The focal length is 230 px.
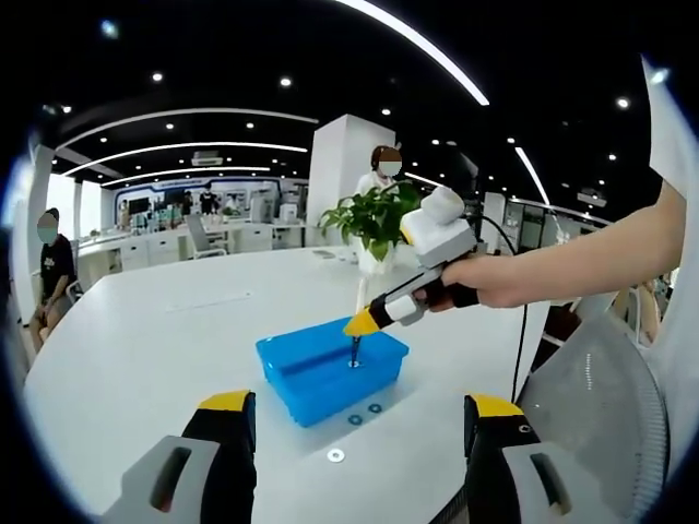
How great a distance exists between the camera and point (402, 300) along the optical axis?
23.3cm

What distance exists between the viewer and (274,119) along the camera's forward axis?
9.708 feet

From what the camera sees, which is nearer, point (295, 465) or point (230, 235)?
point (295, 465)

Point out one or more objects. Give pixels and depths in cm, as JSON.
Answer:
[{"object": "blue container", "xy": [311, 377], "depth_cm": 29.3}]

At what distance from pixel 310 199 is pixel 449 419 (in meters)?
3.696

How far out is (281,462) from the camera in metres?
0.164

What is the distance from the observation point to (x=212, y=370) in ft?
0.885

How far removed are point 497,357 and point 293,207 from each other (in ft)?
11.337

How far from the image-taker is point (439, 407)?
0.829ft

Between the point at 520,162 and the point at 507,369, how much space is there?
461.8 cm

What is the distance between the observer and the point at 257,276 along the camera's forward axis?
2.276 feet

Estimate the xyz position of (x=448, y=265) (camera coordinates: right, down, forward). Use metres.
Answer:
(0.089, -0.020, 0.226)

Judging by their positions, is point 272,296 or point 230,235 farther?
point 230,235

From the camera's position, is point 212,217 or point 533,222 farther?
point 533,222

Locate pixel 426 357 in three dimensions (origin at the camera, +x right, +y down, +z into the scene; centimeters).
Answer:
(10.8, 12.2, 36.2)

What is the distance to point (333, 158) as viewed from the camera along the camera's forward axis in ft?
9.398

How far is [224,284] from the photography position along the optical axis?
0.604 metres

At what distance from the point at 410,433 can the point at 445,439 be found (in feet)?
0.136
